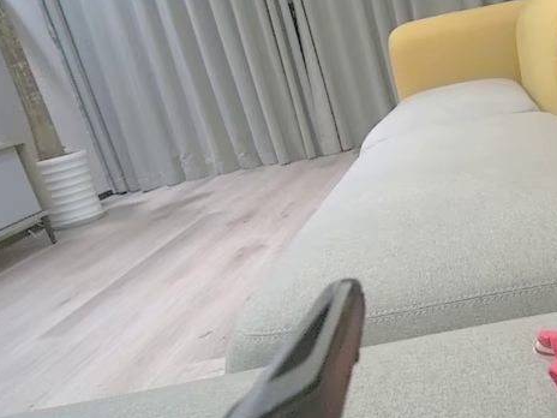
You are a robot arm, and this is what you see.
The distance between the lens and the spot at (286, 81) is 381.4 cm.
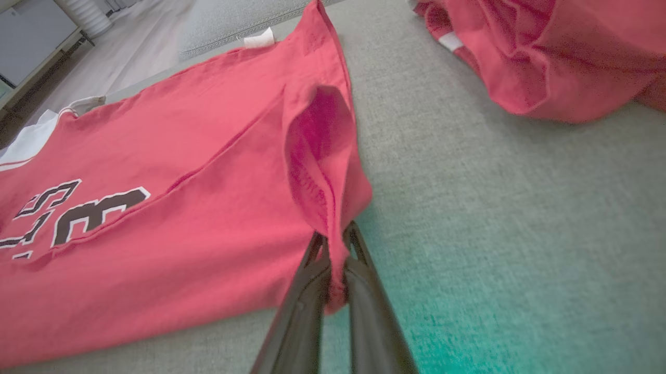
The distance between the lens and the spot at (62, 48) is 185.7 cm.
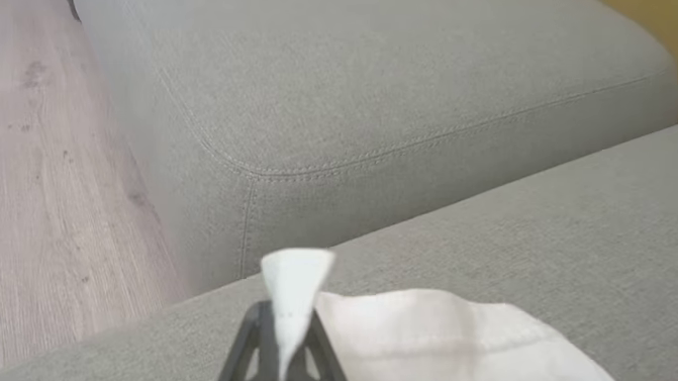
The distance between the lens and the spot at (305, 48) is 49.5 cm.
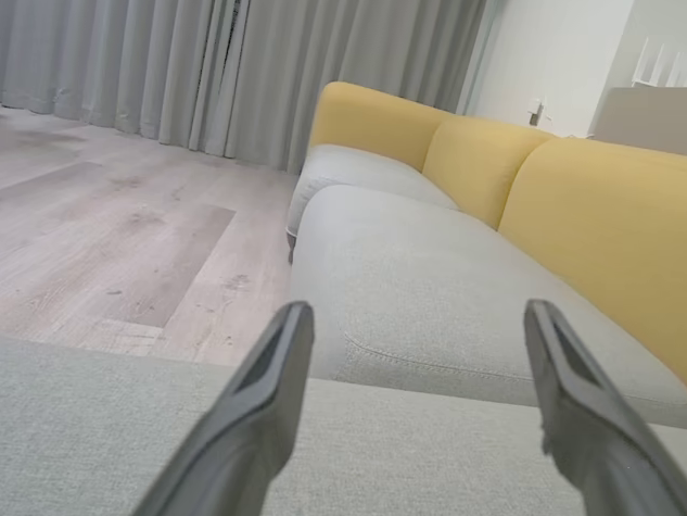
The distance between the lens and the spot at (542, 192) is 144.8 cm.
